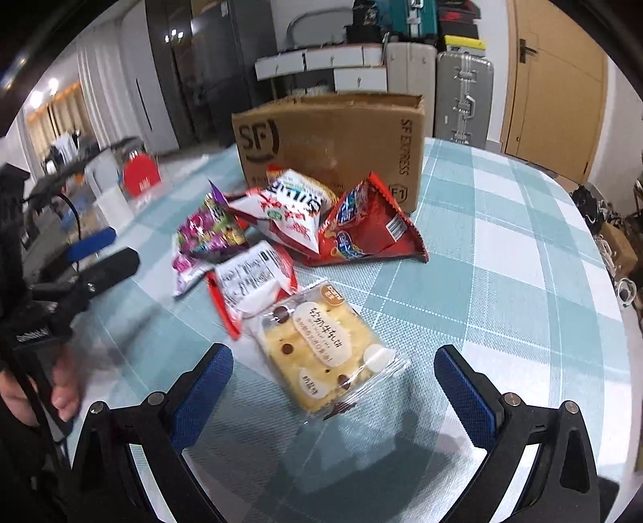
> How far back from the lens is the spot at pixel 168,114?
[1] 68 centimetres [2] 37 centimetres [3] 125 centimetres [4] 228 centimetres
[4] 228 centimetres
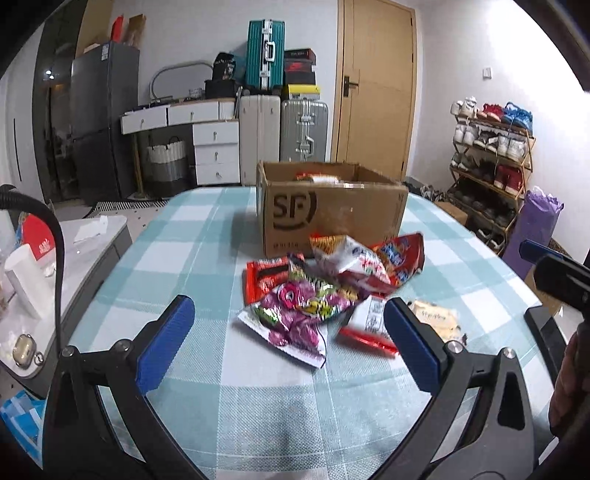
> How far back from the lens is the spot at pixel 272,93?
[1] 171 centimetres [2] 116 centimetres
[1] 171 centimetres
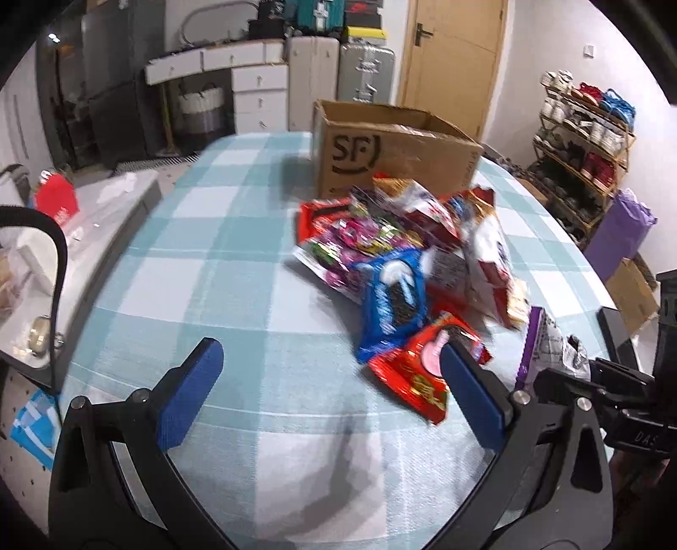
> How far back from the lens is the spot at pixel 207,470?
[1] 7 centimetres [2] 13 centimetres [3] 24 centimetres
[2] 13 centimetres
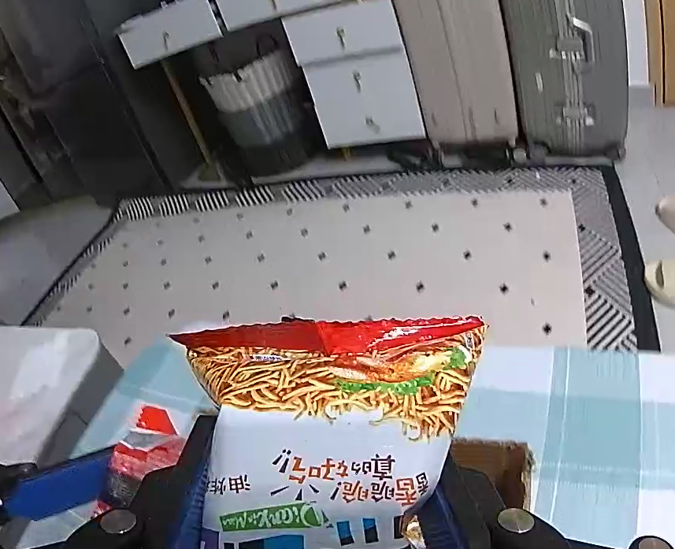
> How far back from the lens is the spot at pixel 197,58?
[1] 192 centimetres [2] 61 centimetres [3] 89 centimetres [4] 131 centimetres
[1] 192 centimetres
